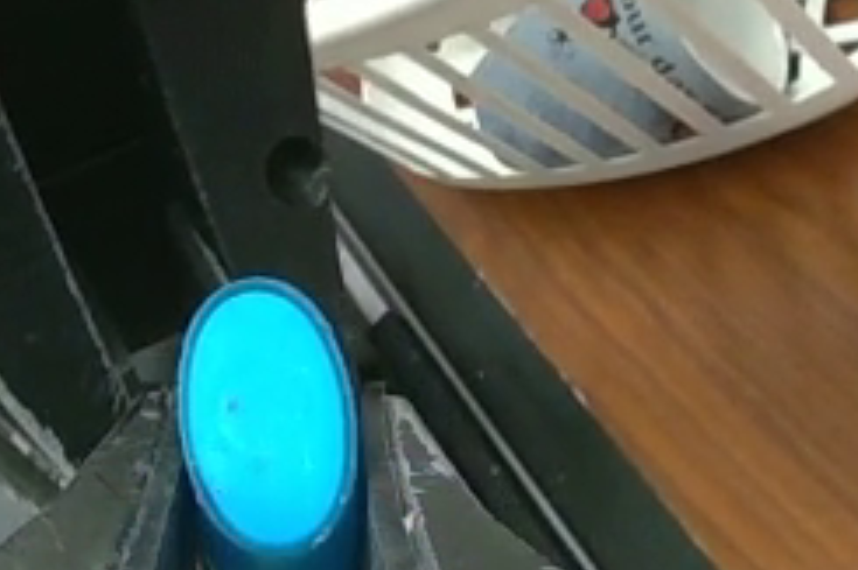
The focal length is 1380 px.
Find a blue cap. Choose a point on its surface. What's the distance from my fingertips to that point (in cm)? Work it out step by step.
Where the fingertips would meet: at (274, 429), depth ≈ 14.9 cm
Blue cap: at (271, 414), depth ≈ 12.0 cm
Forward = object depth - fingertip depth = 12.0 - 14.9 = -2.9 cm
Right of the fingertips ≈ 0.0 cm
Down from the fingertips ≈ -0.5 cm
Distance = √(forward² + right² + down²) = √((-2.9)² + 0.0² + (-0.5)²) = 2.9 cm
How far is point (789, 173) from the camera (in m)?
0.434
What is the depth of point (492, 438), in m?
0.479
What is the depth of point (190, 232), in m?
0.189
